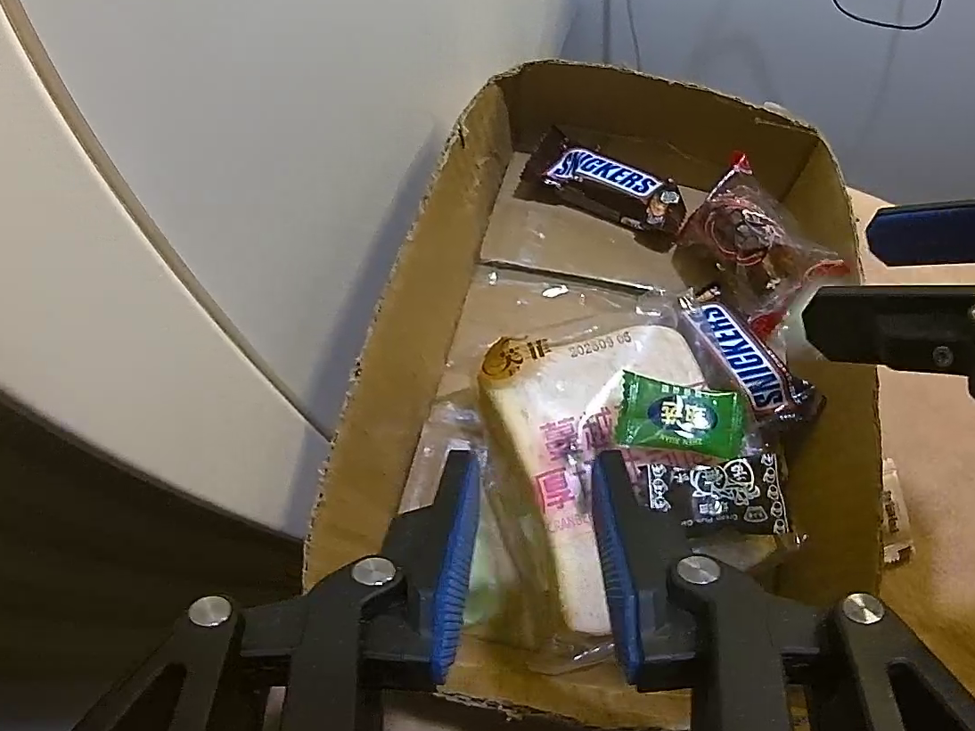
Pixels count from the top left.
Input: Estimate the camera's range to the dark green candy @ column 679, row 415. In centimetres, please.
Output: 17.2
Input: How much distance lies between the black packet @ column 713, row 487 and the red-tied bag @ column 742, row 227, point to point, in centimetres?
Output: 11.1
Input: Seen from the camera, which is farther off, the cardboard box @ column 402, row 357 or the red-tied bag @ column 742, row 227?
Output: red-tied bag
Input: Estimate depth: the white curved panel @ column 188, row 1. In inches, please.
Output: 2.9
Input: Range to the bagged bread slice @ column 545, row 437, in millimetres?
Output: 174
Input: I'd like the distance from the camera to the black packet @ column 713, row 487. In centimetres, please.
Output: 16.0
